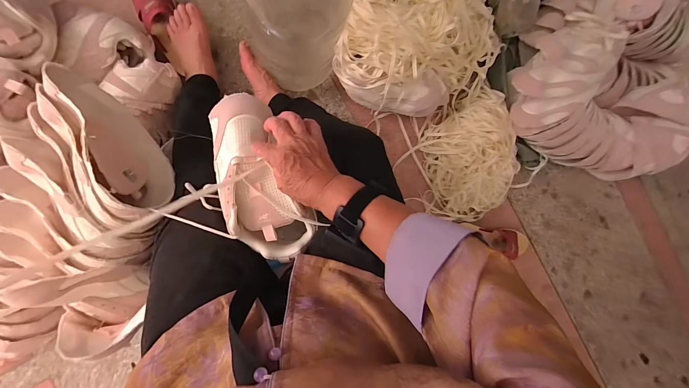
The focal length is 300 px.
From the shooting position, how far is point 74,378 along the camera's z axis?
0.683 m

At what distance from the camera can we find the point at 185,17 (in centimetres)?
64.2

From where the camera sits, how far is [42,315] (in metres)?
0.593

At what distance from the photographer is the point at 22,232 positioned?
43.1cm

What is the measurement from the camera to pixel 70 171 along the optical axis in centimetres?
41.2

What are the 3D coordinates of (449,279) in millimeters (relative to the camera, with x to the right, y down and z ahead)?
(90, 73, 256)

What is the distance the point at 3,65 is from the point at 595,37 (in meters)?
1.101

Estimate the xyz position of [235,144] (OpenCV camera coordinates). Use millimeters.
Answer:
(-146, -67, 400)

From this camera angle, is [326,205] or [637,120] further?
[637,120]

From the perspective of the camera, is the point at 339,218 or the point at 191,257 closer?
the point at 339,218

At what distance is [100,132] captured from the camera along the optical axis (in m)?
0.444

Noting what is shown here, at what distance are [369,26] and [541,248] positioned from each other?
0.815 meters

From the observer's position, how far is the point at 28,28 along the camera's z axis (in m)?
0.498

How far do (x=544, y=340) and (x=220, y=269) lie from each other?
347 millimetres

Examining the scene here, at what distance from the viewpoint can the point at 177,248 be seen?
1.289 feet

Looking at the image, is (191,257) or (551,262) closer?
(191,257)

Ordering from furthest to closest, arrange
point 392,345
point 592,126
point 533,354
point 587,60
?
point 592,126 → point 587,60 → point 392,345 → point 533,354

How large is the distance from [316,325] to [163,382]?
15.7 centimetres

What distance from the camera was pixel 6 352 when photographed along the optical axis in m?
0.566

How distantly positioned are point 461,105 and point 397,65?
314 millimetres

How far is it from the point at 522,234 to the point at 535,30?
1.851ft

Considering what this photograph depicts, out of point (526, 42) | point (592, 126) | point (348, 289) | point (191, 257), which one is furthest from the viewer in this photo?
point (526, 42)

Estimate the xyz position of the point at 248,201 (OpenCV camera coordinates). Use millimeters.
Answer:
(-132, 11, 410)
